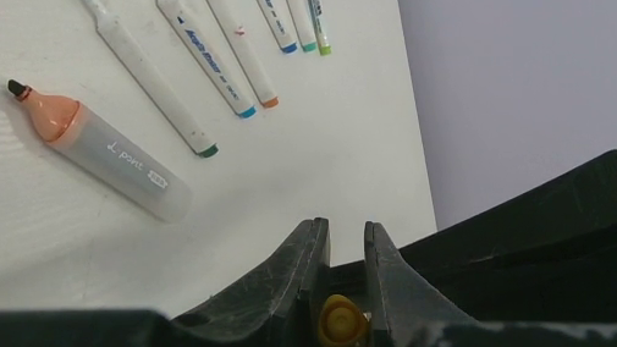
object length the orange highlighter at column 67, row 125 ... 10.2 centimetres
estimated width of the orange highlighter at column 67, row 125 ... 2.2 centimetres
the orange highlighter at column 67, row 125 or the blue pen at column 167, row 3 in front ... The orange highlighter
